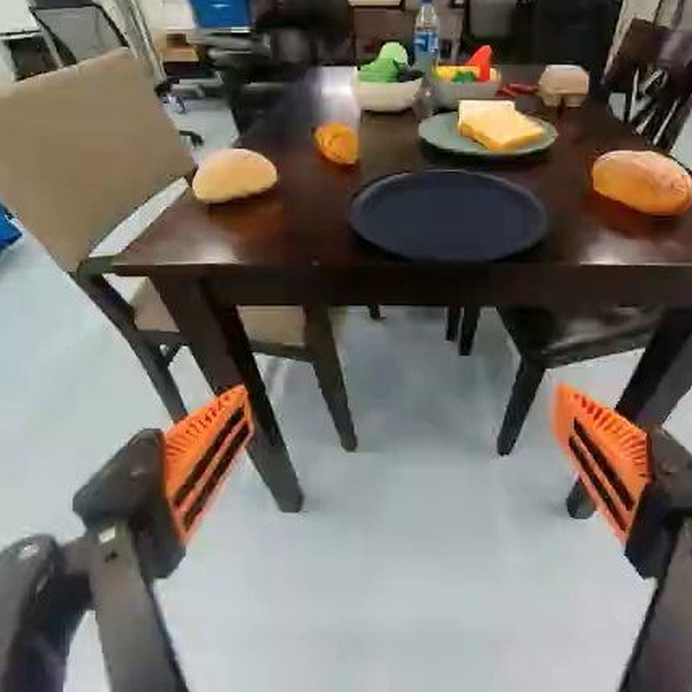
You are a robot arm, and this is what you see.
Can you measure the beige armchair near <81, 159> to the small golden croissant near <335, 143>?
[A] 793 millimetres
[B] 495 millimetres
B

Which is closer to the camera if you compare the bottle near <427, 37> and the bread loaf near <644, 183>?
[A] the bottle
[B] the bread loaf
B

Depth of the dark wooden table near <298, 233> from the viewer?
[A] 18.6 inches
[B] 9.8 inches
A

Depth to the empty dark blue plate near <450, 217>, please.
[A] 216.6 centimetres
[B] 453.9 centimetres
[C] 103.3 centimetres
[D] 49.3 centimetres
D

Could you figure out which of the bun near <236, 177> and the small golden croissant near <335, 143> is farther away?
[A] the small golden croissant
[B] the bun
A

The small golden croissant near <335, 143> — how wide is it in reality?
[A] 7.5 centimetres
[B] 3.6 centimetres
A

